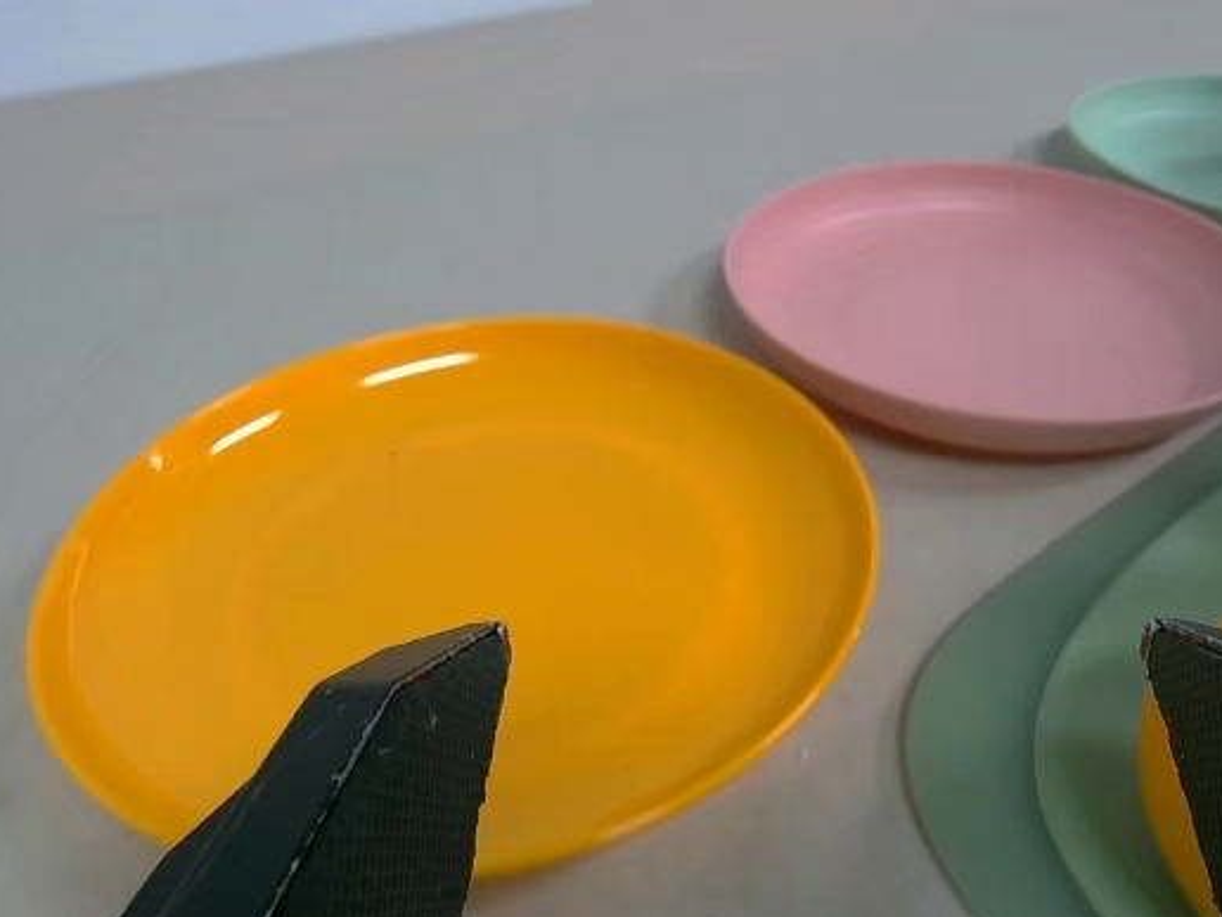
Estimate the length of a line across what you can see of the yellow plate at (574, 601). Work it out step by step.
True span ≈ 19.3 cm
Opposite edges: (58, 550), (857, 629)
Span in pixels = √((857 - 58)² + (629 - 550)²) = 803 px
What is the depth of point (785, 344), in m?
0.297
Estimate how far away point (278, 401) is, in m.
0.274
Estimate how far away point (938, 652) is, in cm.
21.9
